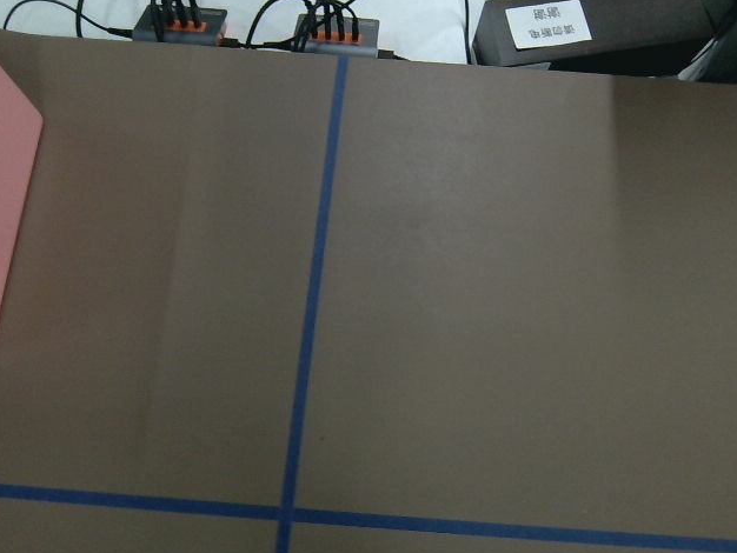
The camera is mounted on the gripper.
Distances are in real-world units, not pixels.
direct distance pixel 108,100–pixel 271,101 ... 147 mm
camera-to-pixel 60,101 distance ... 494 mm
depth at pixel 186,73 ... 502 mm
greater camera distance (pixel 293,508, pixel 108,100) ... Pixel 108,100
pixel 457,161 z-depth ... 484 mm
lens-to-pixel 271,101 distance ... 496 mm
